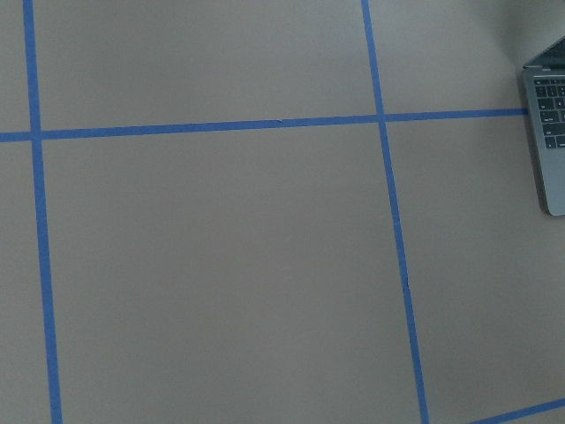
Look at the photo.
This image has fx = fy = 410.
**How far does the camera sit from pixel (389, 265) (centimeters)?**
Approximately 50.9 centimeters

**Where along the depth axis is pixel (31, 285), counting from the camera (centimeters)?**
Approximately 42.0 centimeters

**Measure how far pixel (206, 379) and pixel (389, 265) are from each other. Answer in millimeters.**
Approximately 253 millimeters

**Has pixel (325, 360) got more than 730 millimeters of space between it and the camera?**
No

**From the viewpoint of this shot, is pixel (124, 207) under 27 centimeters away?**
No

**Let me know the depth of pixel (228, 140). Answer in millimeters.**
Approximately 480 millimeters

